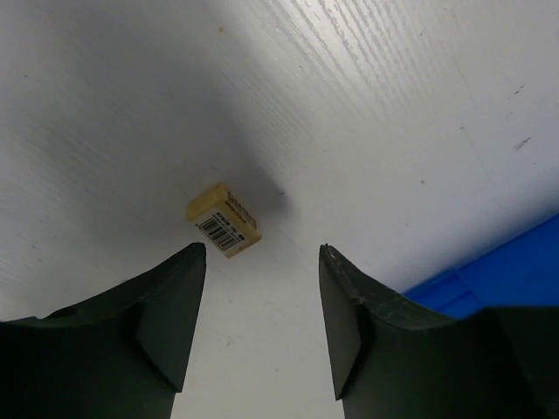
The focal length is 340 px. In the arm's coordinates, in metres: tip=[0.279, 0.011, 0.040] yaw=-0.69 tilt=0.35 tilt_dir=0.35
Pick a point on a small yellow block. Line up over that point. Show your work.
Small yellow block: at (224, 219)
Where the gripper would land: (254, 222)
Offset right in the picture ≈ -0.014 m
Offset up in the picture ≈ 0.006 m
Picture right, in the arm's axes = (cos(yaw), sin(yaw)) = (cos(-0.69), sin(-0.69)) = (0.771, -0.637)
Picture up, in the arm's axes = (-sin(yaw), cos(yaw)) = (0.637, 0.771)
Move = offset right · picture right + offset up · picture up = -0.014 · (0.771, -0.637) + 0.006 · (0.637, 0.771) = (-0.007, 0.014) m
Target = tip + move = (0.279, 0.011) + (-0.007, 0.014) = (0.272, 0.025) m
Distance to move = √((-0.007)² + 0.014²) = 0.016 m
Lined up before the move (within 0.02 m)? 0.016 < 0.02, so yes
